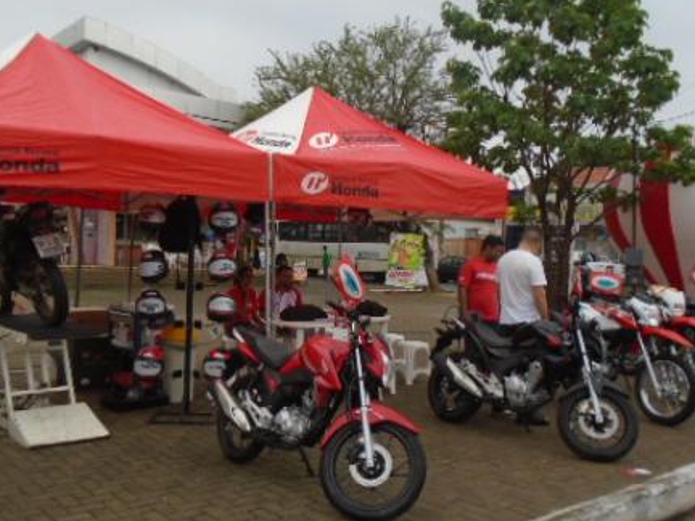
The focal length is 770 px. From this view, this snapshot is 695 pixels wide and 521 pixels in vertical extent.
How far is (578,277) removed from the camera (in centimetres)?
684

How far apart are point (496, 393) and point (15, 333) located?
12.7 feet

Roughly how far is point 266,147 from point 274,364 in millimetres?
2351

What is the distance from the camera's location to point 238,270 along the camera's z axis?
8.10 m

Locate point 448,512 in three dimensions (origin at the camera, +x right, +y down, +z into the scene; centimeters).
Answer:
(61, 152, 466)

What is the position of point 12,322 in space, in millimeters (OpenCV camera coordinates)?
(-2873, 530, 6513)

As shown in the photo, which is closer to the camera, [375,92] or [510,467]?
[510,467]

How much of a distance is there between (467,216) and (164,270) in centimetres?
294

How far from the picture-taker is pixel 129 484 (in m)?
4.94

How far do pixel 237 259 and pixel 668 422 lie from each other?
179 inches

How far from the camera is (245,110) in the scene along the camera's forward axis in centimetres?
2870

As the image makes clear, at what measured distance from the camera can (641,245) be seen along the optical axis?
11.9m

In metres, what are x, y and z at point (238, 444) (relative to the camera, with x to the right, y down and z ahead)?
(-0.78, 1.32, 5.46)

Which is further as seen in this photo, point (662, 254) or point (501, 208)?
point (662, 254)

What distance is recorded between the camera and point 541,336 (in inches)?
246

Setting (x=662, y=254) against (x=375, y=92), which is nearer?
(x=662, y=254)

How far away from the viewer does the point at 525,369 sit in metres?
6.39

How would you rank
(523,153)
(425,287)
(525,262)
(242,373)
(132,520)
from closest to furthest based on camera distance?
(132,520) → (242,373) → (525,262) → (523,153) → (425,287)

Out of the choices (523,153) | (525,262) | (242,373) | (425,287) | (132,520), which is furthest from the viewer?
(425,287)

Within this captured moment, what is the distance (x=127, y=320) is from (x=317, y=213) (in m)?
3.72

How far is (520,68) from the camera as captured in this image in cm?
1012

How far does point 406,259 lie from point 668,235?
1432 cm

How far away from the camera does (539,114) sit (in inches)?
412
